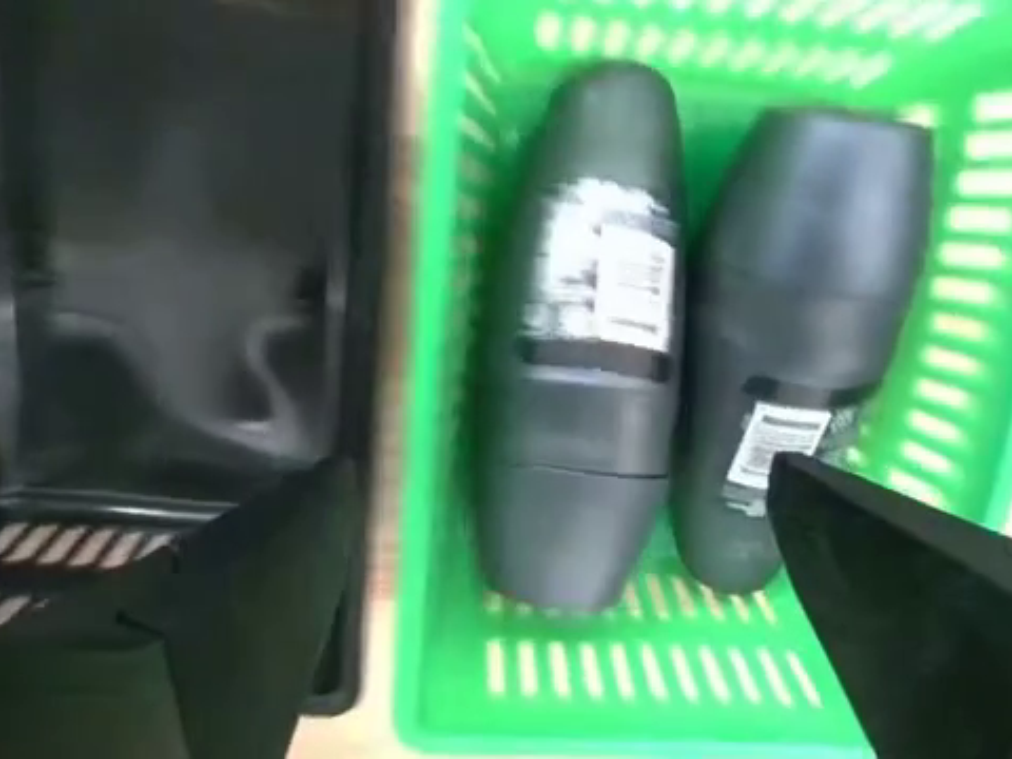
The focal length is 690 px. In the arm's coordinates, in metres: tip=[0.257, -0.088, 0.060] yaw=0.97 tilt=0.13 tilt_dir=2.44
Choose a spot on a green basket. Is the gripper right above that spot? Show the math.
Green basket: at (688, 675)
Going straight down, the gripper lands at: (563, 443)
Gap right in the picture ≈ 0.030 m
Gap up in the picture ≈ -0.057 m
Picture right, in the arm's axes = (cos(yaw), sin(yaw)) = (cos(0.97), sin(0.97)) = (0.565, 0.825)
Picture up, in the arm's axes = (-sin(yaw), cos(yaw)) = (-0.825, 0.565)
Move = gap right × picture right + gap up × picture up = 0.030 × (0.565, 0.825) + (-0.057) × (-0.825, 0.565) = (0.064, -0.007) m
Target = tip + move = (0.257, -0.088) + (0.064, -0.007) = (0.321, -0.095) m
Length of the move = √(0.064² + (-0.007)²) = 0.064 m
Lined up (within 0.02 m)? 0.064 ≥ 0.02, so no
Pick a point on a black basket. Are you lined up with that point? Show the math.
Black basket: at (117, 176)
Going straight down, the gripper lands at: (563, 443)
Gap right in the picture ≈ -0.101 m
Gap up in the picture ≈ 0.051 m
Picture right, in the arm's axes = (cos(yaw), sin(yaw)) = (cos(0.97), sin(0.97)) = (0.565, 0.825)
Picture up, in the arm's axes = (-sin(yaw), cos(yaw)) = (-0.825, 0.565)
Move = gap right × picture right + gap up × picture up = -0.101 × (0.565, 0.825) + 0.051 × (-0.825, 0.565) = (-0.099, -0.055) m
Target = tip + move = (0.257, -0.088) + (-0.099, -0.055) = (0.158, -0.143) m
Length of the move = √((-0.099)² + (-0.055)²) = 0.113 m
Lined up (within 0.02 m)? 0.113 ≥ 0.02, so no
